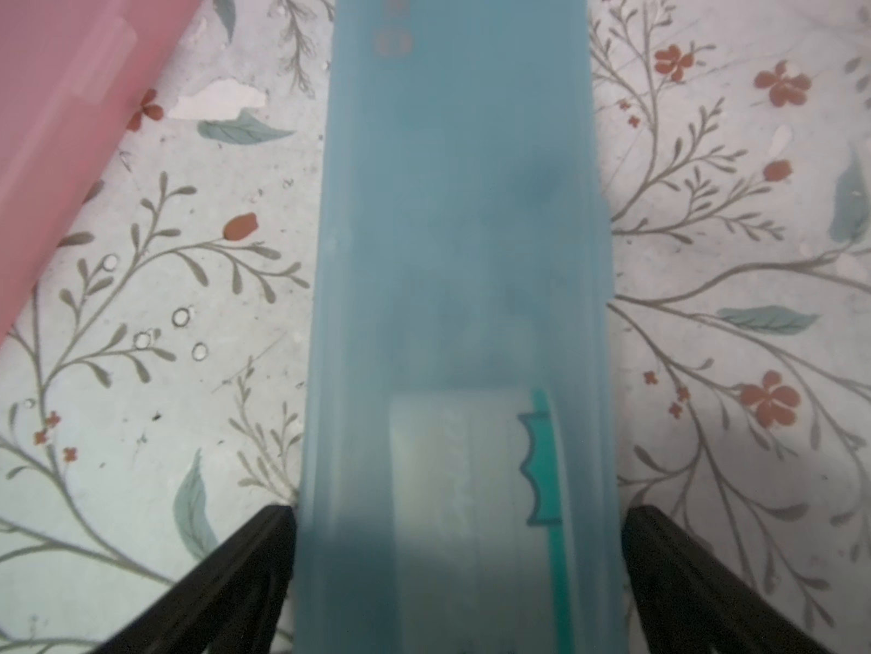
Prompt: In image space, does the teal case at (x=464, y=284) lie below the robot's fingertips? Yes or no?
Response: no

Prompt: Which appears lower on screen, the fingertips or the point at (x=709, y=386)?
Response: the fingertips

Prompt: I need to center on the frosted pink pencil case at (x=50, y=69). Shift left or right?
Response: left

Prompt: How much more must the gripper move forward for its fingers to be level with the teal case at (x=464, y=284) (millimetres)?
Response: 43 millimetres

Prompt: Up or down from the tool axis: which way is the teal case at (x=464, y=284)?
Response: up

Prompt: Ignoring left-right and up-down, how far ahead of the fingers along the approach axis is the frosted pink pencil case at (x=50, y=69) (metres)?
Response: 0.066 metres

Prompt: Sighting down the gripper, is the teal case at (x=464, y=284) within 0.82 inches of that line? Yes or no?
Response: no

